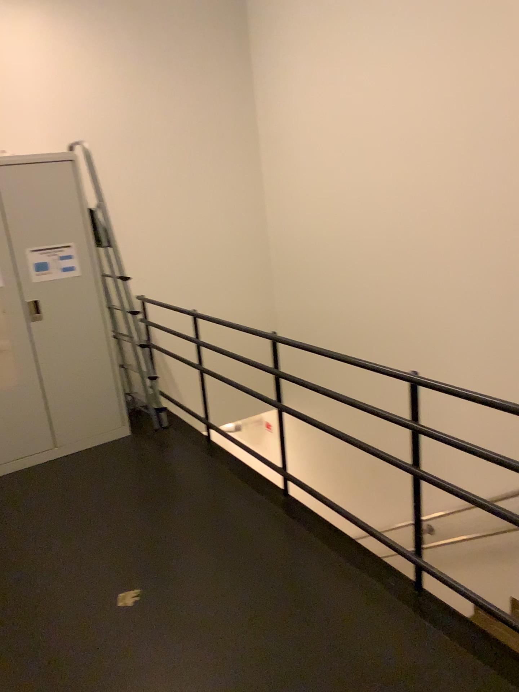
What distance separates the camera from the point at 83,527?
2.90 metres

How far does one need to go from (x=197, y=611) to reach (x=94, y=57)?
364cm

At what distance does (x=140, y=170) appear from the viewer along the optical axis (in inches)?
170

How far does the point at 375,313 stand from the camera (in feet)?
12.9

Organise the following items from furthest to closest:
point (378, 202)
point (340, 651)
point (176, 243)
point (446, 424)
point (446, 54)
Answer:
point (176, 243)
point (378, 202)
point (446, 424)
point (446, 54)
point (340, 651)

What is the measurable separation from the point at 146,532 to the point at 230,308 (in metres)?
2.49

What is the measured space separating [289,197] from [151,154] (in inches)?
43.8

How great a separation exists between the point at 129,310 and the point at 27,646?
7.28 ft

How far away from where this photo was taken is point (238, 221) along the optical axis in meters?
4.84

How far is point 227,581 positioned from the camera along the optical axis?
7.86ft

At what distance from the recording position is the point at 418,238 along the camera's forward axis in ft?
11.4

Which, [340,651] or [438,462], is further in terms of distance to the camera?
[438,462]

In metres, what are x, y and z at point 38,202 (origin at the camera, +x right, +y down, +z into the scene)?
(-1.35, -0.83, 3.50)

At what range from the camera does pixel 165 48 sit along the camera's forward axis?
4.26 metres

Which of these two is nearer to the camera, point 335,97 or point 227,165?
point 335,97

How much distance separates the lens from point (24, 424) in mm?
3664

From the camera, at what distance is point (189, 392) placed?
4.37m

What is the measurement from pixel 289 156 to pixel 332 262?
92cm

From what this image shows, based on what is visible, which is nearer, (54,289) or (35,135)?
(54,289)

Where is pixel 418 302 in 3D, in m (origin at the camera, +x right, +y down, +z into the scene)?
(1.00, -0.22, 3.57)

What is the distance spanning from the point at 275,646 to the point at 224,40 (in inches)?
167

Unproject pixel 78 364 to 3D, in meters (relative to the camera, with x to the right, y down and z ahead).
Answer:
(-1.19, 0.18, 3.79)

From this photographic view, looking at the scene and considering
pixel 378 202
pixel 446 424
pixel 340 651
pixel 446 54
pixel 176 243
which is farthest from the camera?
pixel 176 243
